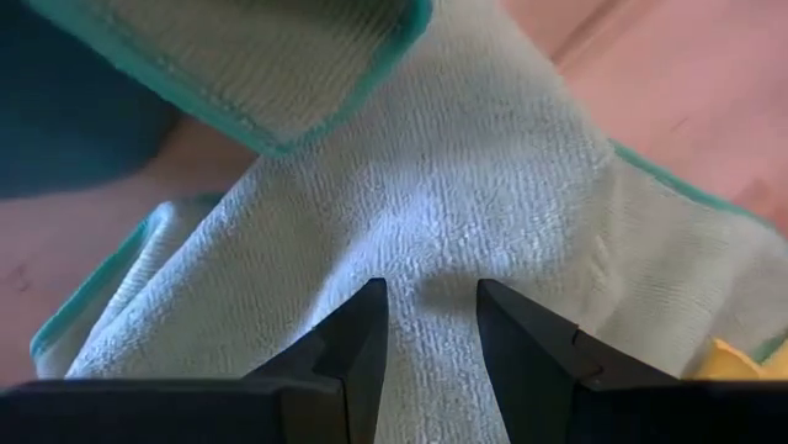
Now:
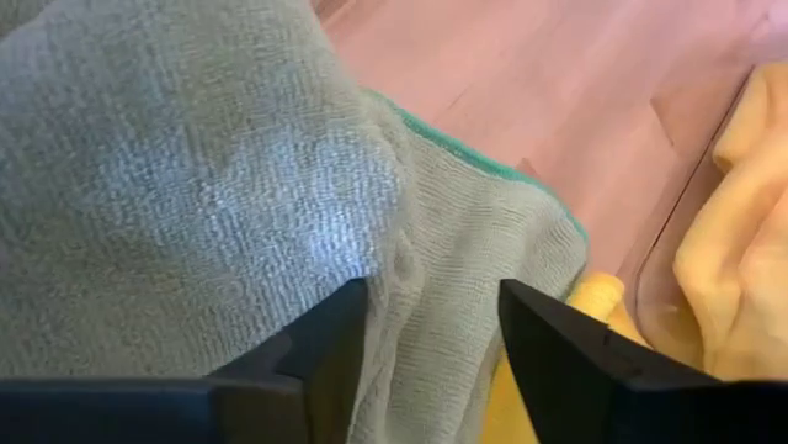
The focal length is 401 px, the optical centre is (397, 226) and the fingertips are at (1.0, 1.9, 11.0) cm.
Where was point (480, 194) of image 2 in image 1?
[687, 222]
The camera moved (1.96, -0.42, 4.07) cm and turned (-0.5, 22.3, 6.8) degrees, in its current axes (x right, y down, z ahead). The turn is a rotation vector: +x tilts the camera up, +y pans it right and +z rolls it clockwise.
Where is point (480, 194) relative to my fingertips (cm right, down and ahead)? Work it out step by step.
Same point in image 1: (687, 222)
Lens distortion: too large to triangulate
Depth ~ 15.3 cm
Right of the camera = (x - centre x) * depth / focal length = (480 - 397) * 15.3 / 401 = 3.2 cm
Down from the camera = (y - centre y) * depth / focal length = (194 - 226) * 15.3 / 401 = -1.2 cm
From the fingertips = (right, down, depth) - fingertips = (3.2, -1.2, 15.3) - (1.0, 1.9, 11.0) = (2.2, -3.1, 4.3) cm
Between the fingers? no
